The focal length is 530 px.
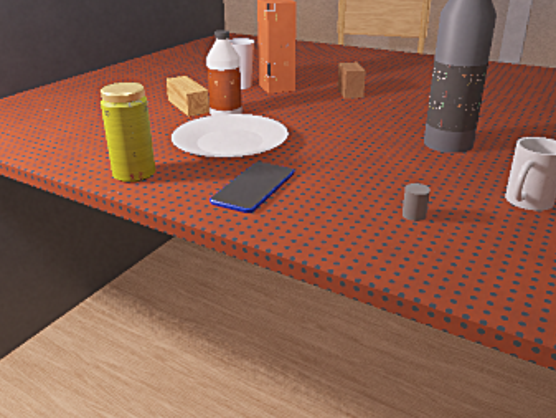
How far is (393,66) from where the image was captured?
1.478 meters

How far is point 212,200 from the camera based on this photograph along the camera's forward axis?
78.6cm

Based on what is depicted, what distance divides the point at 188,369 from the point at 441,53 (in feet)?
3.321

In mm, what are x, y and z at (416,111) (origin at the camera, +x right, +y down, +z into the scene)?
(299, -213, 1149)

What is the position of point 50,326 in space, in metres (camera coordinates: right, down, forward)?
(-0.678, 0.345, 1.572)

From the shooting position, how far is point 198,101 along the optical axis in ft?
3.701

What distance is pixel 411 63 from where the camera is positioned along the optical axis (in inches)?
59.37

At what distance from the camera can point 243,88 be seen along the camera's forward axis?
1306mm

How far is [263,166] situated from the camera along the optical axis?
889mm

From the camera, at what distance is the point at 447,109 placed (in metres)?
0.918

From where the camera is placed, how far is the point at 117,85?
0.821 meters

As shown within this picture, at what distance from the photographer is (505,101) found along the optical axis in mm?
1202

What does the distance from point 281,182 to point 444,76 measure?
337 millimetres

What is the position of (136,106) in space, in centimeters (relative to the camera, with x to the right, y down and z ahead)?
(-21.6, -15.7, 79.6)
